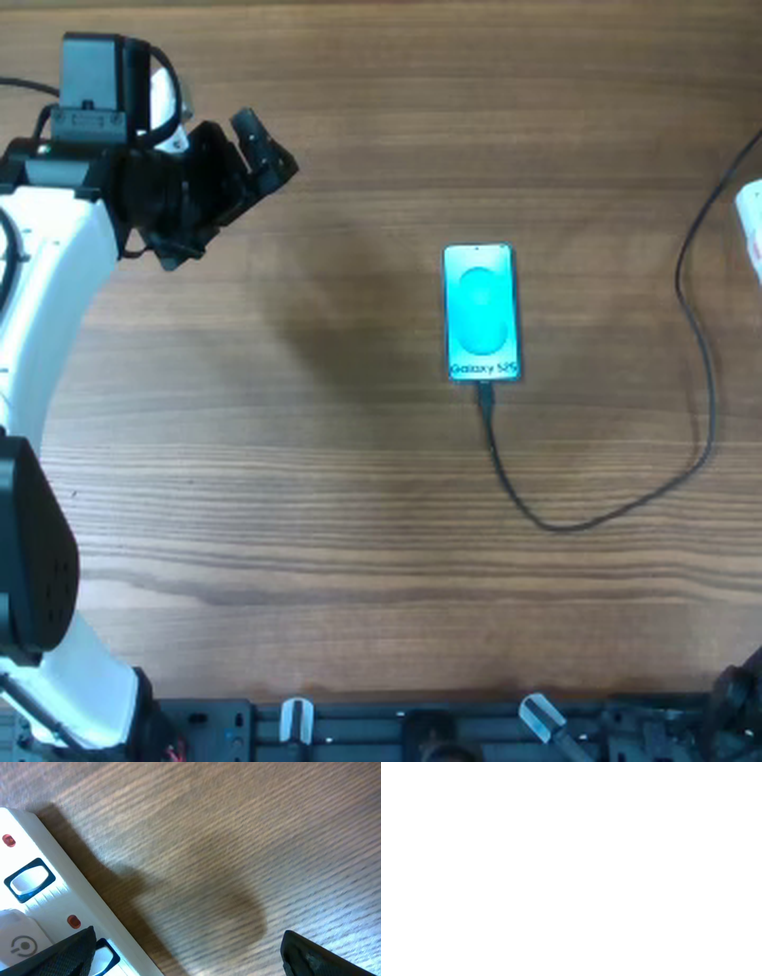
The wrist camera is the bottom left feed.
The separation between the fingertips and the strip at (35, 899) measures 8 centimeters.
